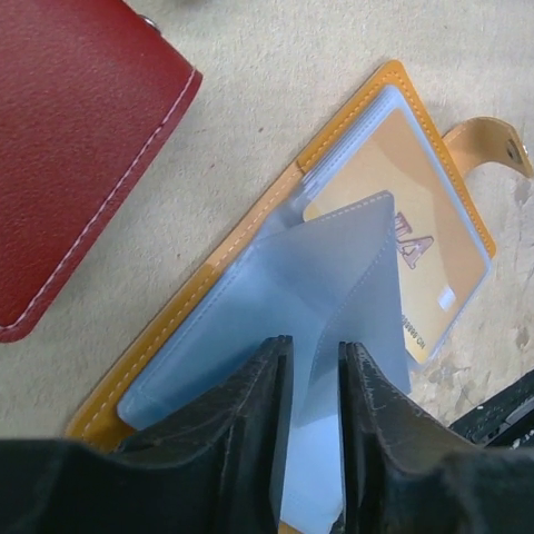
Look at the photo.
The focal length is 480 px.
Q1. Can you tell how far the yellow-orange card at x=428, y=233 is from the camera in cm? Number only.
A1. 18.5

Q2. Okay so which is closer to the fingers, the card holder at x=196, y=298 or the dark red wallet at x=6, y=145?
A2. card holder

Q3. What left-right shift would put the TCP in line with the yellow-orange card at x=428, y=233 in cm? Number only. Count left as positive.
A3. -4.2

